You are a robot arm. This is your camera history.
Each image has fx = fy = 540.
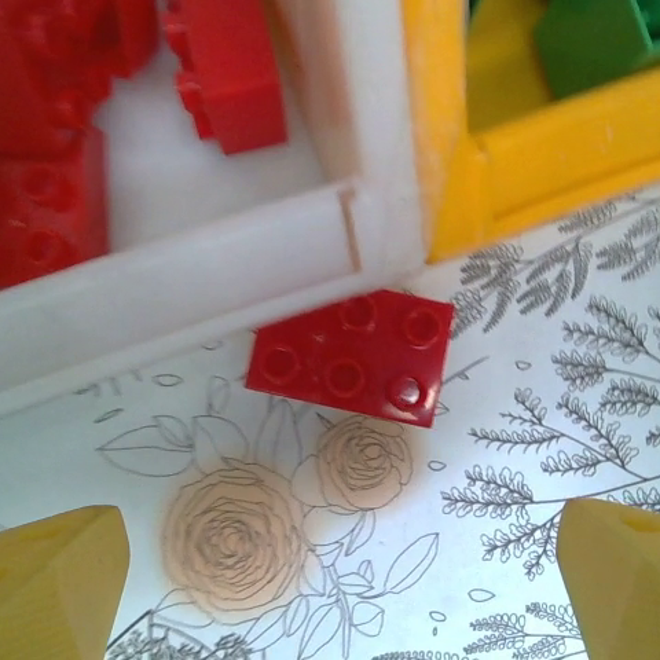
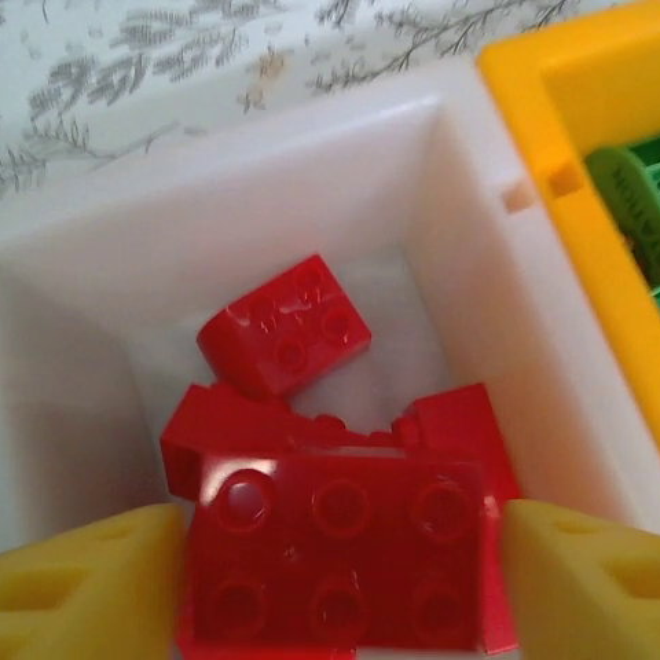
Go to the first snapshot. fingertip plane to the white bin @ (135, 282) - 3.4 cm
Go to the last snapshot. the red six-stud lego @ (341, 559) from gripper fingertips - 0.6 cm
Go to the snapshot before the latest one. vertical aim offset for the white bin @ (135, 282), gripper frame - 3.3 cm up
